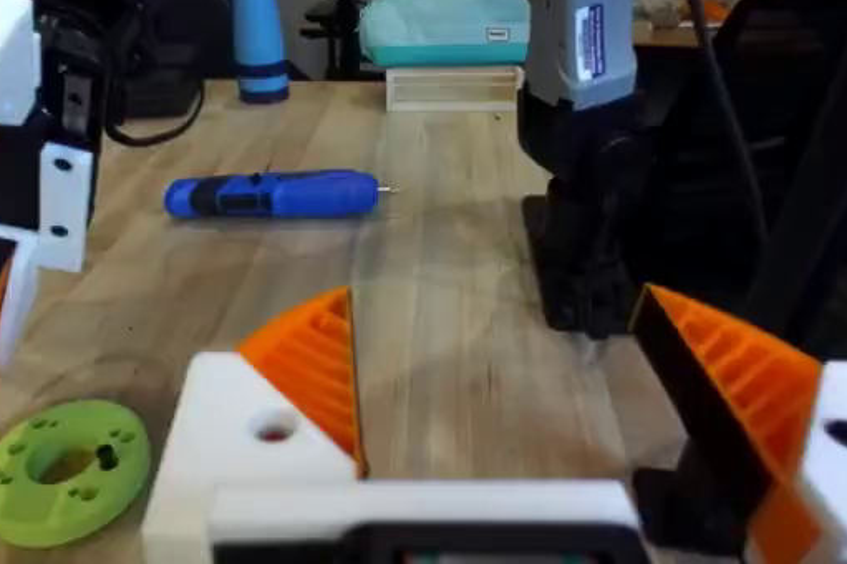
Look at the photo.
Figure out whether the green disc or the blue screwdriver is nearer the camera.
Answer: the green disc
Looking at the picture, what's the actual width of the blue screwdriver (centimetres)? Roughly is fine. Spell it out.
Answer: four centimetres
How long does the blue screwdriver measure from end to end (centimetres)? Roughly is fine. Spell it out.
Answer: twenty centimetres
